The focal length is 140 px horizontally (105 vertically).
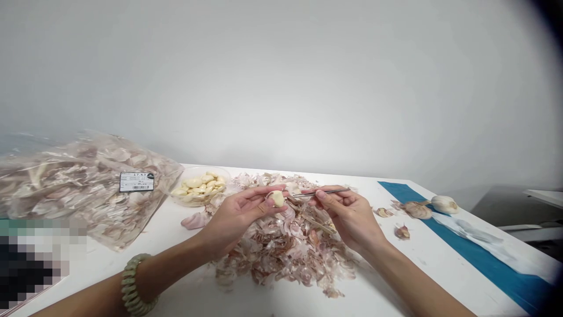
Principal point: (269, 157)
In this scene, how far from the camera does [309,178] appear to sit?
478mm

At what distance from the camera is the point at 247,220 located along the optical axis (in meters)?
0.168

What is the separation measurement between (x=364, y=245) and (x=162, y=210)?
35.9cm

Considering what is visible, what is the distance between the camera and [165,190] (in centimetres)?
28.9

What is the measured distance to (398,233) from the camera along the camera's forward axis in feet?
0.953

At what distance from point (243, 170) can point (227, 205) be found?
27.9 centimetres

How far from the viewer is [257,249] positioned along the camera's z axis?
0.203 meters

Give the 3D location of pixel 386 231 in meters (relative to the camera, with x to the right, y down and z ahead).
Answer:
(0.253, 0.213, 0.301)

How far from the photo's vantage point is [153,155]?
317 mm

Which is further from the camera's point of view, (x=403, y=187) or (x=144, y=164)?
(x=403, y=187)

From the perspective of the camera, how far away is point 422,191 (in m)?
0.504

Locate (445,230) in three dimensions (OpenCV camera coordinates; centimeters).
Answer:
(41.1, 22.6, 32.4)

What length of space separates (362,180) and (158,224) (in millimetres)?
595

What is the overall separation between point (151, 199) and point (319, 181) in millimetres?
442

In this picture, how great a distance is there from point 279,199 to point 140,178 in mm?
258

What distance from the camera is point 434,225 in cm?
33.7

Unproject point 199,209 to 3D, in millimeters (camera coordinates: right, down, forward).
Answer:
(-149, 144, 290)

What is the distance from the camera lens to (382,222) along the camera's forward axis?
329 millimetres

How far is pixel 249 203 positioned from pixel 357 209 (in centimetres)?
15.5
